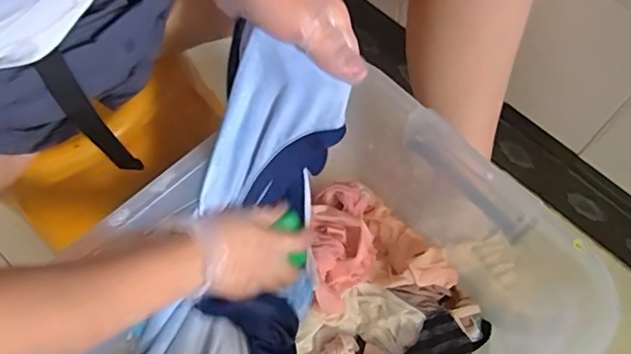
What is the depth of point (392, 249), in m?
0.562
